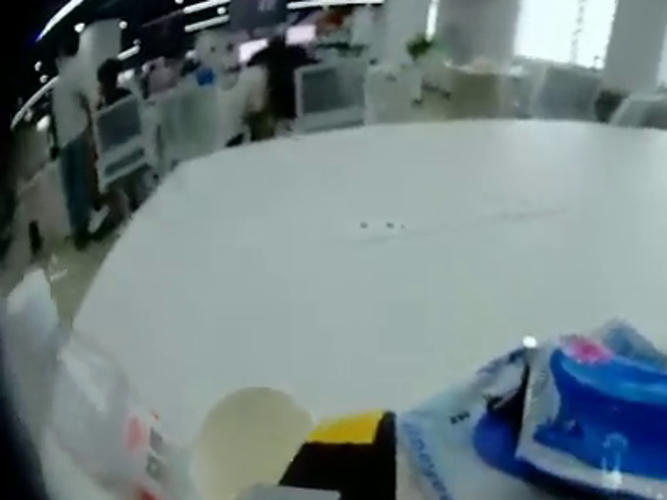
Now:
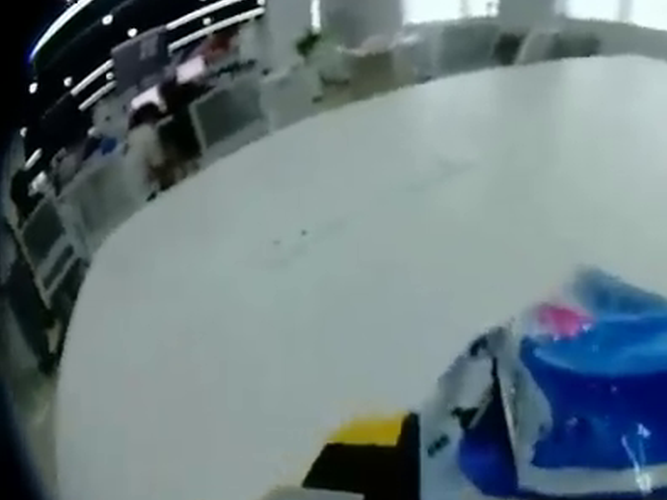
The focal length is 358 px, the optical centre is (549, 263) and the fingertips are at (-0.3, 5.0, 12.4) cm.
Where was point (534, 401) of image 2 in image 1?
[550, 397]
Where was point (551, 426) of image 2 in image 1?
[555, 420]
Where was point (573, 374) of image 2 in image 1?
[585, 387]
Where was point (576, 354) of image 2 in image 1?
[592, 375]
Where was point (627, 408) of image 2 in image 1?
[617, 424]
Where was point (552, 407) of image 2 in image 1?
[560, 406]
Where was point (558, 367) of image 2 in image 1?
[575, 379]
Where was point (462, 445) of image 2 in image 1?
[481, 420]
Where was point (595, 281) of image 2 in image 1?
[622, 333]
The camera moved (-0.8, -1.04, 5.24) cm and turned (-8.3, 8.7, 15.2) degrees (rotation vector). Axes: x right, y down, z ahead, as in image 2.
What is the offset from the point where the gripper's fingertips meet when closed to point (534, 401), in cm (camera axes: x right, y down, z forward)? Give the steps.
Same point in image 1: (550, 397)
Lens distortion: small
Without the rotation = (550, 397) rotated by (8.3, -8.7, -15.2) degrees = (524, 344)
Disparity in y = 344 − 401 = -57 px
Pixels from centre = 344 − 263 = 81 px
Depth = (focal length × move down − pixels from centre × move ahead) / disparity = (358 × (-1.04) − 81 × 5.24) / (-57) = (-372.32 − 424.44) / (-57) = -796.76 / (-57) = 14.0 cm
Right of the camera ≈ -0.6 cm
Down from the camera ≈ 5.7 cm
From the fingertips = (right, down, depth) − fingertips = (-0.6, 5.7, 14.0) − (-0.3, 5.0, 12.4) = (-0.3, 0.7, 1.6) cm
Between the fingers? no
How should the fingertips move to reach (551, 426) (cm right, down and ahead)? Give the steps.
Same point in image 1: (555, 420)
Lens distortion: small
Without the rotation = (555, 420) rotated by (8.3, -8.7, -15.2) degrees = (534, 362)
Disparity in y = 362 − 426 = -64 px
Pixels from centre = 362 − 263 = 99 px
Depth = (focal length × move down − pixels from centre × move ahead) / disparity = (358 × (-1.04) − 99 × 5.24) / (-64) = (-372.32 − 518.76) / (-64) = -891.08 / (-64) = 13.9 cm
Right of the camera ≈ 0.1 cm
Down from the camera ≈ 6.8 cm
From the fingertips = (right, down, depth) − fingertips = (0.1, 6.8, 13.9) − (-0.3, 5.0, 12.4) = (0.4, 1.8, 1.5) cm
Between the fingers? maybe
